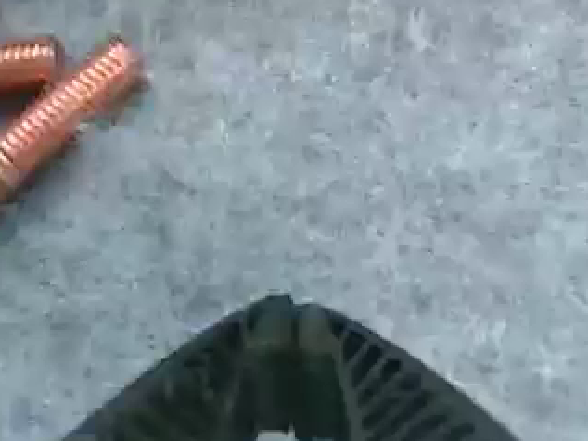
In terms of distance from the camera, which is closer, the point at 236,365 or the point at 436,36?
the point at 236,365

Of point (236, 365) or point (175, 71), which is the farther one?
point (175, 71)

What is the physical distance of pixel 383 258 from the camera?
14.2 centimetres

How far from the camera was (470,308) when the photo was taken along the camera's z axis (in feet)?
0.455

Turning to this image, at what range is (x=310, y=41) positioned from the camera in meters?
0.148

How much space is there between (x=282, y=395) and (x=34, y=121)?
67mm

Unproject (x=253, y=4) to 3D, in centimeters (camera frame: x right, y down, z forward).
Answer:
(-0.7, -3.9, 15.0)

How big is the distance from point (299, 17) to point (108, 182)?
44 mm

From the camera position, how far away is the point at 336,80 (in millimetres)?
146

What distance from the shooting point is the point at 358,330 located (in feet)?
0.381

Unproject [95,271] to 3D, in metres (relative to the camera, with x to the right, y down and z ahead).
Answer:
(-0.034, 0.009, 0.150)

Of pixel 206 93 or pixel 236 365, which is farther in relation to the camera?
pixel 206 93

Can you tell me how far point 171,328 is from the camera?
0.483 ft

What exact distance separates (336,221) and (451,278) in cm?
2.2

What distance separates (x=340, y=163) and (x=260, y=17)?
0.100 feet

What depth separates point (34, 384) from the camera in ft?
0.491

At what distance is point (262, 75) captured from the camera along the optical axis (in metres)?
0.149

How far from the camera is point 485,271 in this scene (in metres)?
0.139

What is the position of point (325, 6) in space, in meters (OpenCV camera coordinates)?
(0.005, -0.038, 0.147)

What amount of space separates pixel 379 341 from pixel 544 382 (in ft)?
0.125
